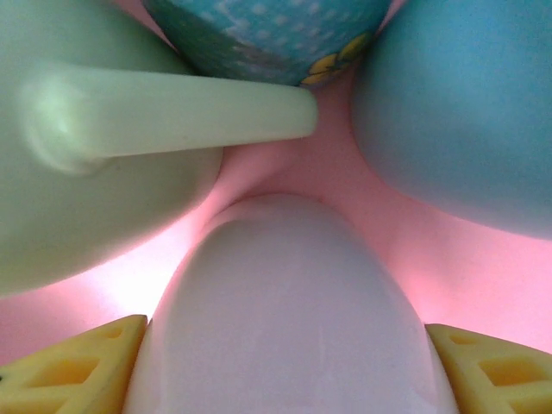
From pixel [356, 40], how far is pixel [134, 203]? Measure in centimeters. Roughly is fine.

Straight line: 7 cm.

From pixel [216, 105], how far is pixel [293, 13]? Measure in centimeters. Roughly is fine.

Straight line: 2 cm.

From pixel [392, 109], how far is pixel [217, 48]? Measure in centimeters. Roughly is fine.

Straight line: 5 cm.

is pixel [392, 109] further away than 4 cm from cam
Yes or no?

Yes

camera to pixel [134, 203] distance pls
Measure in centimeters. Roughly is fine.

About 7 cm from the camera.

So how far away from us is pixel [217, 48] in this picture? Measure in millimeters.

It's about 75 mm away.

